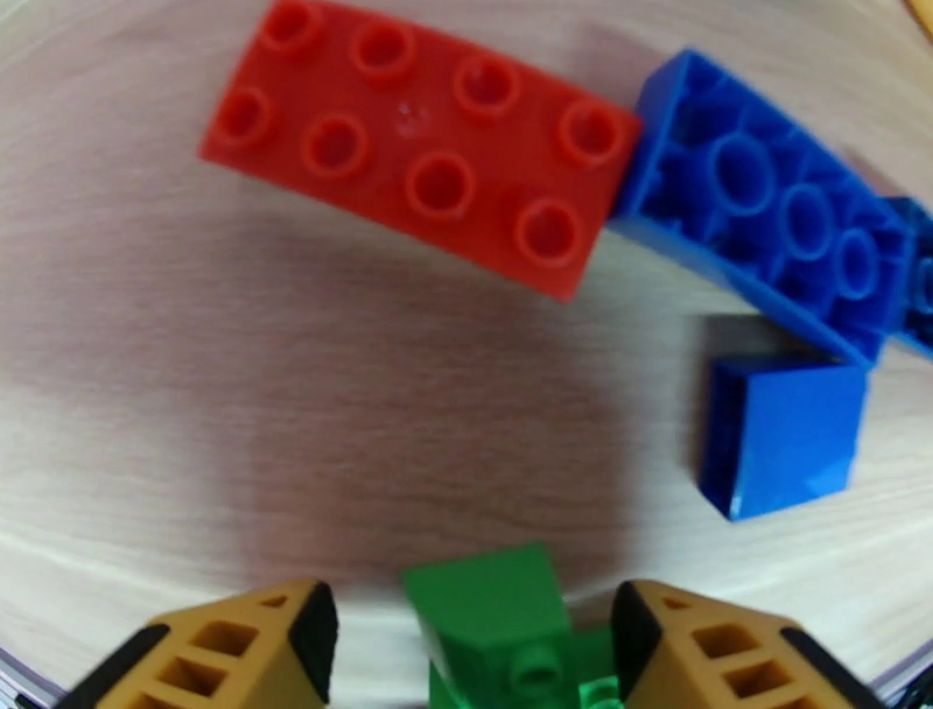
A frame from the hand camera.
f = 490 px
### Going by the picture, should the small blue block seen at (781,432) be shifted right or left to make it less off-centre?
left

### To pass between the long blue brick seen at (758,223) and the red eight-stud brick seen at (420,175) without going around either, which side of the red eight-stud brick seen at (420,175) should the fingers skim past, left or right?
right

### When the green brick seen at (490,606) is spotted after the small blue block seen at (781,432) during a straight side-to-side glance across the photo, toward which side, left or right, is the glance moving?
left

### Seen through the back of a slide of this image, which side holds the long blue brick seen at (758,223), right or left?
left

